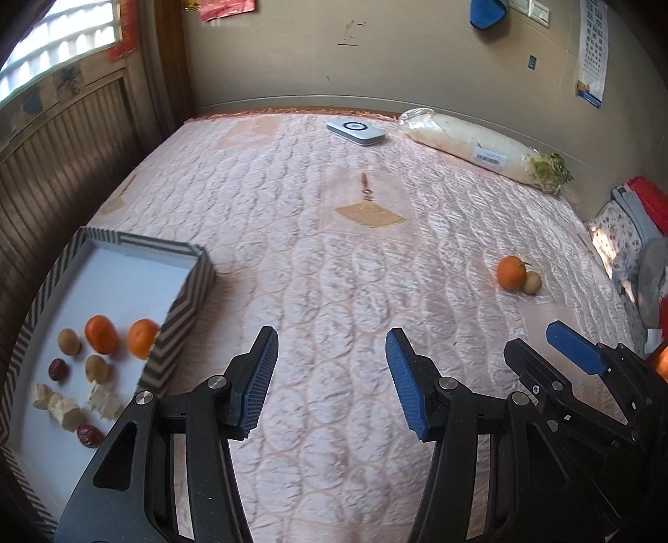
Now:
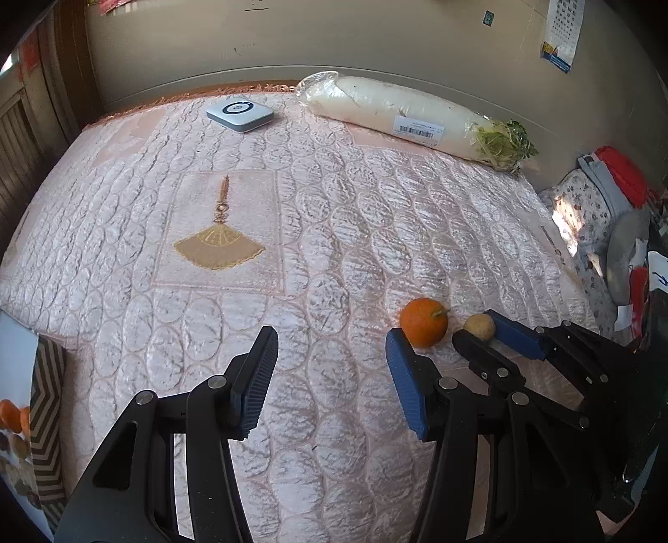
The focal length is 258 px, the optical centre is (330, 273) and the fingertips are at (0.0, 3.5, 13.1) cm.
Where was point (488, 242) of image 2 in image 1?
[540, 237]
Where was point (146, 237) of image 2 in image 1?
[305, 201]
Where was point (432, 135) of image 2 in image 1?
[499, 162]
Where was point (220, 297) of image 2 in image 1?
[380, 243]
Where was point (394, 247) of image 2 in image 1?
[484, 230]
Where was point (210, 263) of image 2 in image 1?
[368, 223]
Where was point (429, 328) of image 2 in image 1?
[514, 277]
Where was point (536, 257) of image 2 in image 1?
[574, 251]
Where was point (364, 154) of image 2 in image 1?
[454, 173]
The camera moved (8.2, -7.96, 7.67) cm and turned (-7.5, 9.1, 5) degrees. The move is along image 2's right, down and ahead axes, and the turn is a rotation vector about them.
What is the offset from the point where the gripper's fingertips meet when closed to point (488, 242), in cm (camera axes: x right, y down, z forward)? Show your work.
Match in image 1: (540, 237)
Lens distortion: too large to triangulate
Depth by eye: about 22.0 cm
Right of the camera: about 15.7 cm
Down from the camera: about -3.0 cm
Offset = (right, down, depth) - fingertips = (15.7, -3.0, 22.0) - (0.0, 3.5, 13.1) = (15.7, -6.5, 8.9) cm
Would closing now pinch that exact spot? no
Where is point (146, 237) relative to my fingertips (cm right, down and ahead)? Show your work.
Match in image 1: (305, 201)
Lens distortion: too large to triangulate
Depth by eye: about 18.3 cm
Right of the camera: about -16.2 cm
Down from the camera: about -3.1 cm
Offset = (right, down, depth) - fingertips = (-16.2, -3.1, 18.3) - (0.0, 3.5, 13.1) = (-16.2, -6.6, 5.2) cm
Would closing now pinch that exact spot? no
